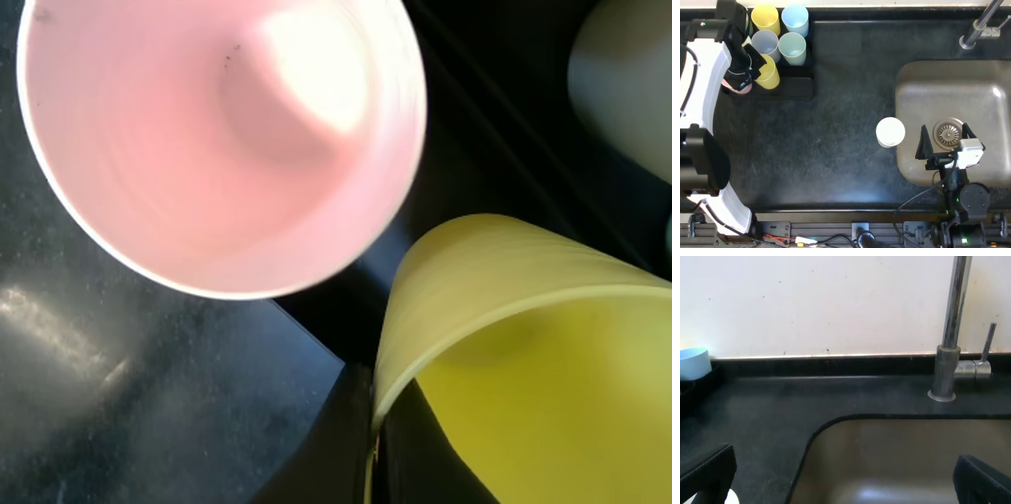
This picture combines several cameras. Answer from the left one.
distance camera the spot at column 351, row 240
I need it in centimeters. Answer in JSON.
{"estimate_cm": 10.3}

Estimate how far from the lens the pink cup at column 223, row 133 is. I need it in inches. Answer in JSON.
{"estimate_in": 6.0}

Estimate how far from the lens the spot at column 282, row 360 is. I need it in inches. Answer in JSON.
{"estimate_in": 8.0}

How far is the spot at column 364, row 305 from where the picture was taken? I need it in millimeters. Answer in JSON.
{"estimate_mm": 194}

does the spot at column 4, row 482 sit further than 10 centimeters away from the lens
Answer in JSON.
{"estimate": true}

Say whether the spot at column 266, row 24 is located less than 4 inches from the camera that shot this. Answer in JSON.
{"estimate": false}

